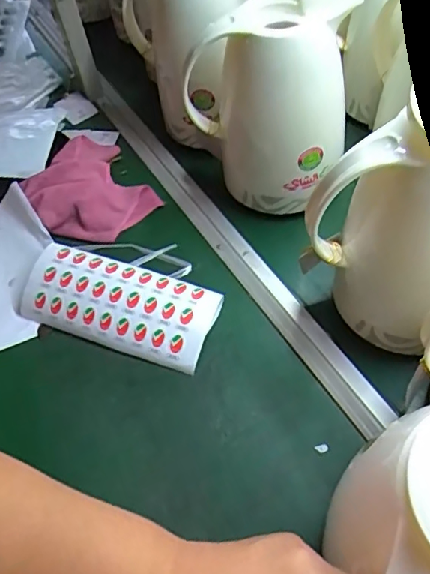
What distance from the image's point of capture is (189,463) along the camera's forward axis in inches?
20.14

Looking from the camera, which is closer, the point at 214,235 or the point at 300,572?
the point at 300,572

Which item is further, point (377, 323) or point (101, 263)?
point (101, 263)

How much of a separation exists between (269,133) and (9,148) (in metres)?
0.39

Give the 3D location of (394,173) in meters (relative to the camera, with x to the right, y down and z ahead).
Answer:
(0.145, -0.091, 0.412)

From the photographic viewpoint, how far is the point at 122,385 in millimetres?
557

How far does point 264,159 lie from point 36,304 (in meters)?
0.33

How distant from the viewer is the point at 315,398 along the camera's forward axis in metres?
0.53

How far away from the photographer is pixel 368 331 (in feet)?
1.78

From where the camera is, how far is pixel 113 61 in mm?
1042

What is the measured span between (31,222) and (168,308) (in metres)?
0.25

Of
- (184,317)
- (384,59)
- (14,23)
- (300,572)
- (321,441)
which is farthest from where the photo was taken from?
(14,23)

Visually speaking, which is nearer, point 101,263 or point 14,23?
point 101,263

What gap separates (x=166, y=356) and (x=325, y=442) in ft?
0.62

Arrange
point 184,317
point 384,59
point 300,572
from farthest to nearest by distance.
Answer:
1. point 384,59
2. point 184,317
3. point 300,572

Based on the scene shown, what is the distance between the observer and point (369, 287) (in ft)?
1.69

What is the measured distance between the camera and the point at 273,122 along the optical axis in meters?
0.62

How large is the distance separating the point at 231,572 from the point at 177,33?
692 mm

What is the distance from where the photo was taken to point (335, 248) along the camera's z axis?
1.649 feet

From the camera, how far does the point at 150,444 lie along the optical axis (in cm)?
52.3

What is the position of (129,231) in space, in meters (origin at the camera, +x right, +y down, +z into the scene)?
(-0.115, -0.074, 0.691)

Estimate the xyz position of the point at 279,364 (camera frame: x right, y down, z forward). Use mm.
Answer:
(70, 84, 559)

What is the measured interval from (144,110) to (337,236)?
609 mm
